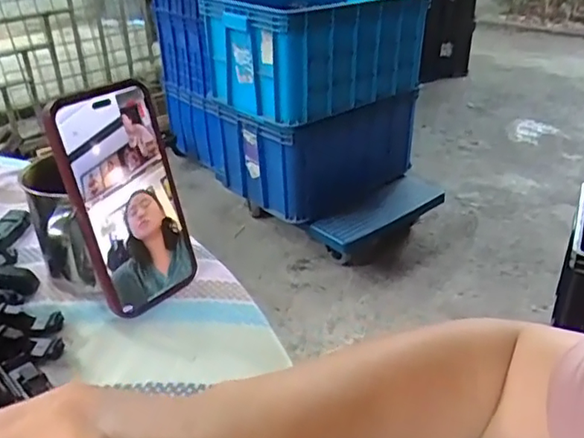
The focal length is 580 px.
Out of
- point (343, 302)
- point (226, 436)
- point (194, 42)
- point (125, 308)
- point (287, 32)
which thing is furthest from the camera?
point (194, 42)

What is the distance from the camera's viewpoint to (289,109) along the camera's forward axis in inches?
63.95

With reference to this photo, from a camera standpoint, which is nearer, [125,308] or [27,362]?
[27,362]

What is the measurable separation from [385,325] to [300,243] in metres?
0.443

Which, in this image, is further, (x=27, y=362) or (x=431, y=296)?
(x=431, y=296)

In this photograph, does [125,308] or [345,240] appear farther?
[345,240]

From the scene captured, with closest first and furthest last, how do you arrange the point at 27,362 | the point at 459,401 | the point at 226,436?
the point at 226,436
the point at 459,401
the point at 27,362

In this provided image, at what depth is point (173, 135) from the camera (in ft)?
8.545

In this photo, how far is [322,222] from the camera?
1845mm

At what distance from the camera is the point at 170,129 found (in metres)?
2.632

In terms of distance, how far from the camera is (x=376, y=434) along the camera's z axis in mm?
301

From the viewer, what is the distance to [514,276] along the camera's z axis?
75.17 inches

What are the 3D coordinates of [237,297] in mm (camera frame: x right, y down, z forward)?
(-42, 61, 446)

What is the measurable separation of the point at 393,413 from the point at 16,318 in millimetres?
271

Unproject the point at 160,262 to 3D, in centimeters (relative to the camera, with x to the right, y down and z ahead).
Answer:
(-10.0, 3.3, 44.0)

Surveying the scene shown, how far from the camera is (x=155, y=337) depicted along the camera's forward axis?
0.405m

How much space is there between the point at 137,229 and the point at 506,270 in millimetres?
1743

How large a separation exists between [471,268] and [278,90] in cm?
88.2

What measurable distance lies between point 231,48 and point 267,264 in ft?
2.260

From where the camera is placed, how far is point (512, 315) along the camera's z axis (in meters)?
1.740

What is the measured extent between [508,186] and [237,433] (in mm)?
2351

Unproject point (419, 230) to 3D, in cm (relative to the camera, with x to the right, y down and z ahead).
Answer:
(45.8, 4.1, 205.9)

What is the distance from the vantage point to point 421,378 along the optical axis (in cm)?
30.3
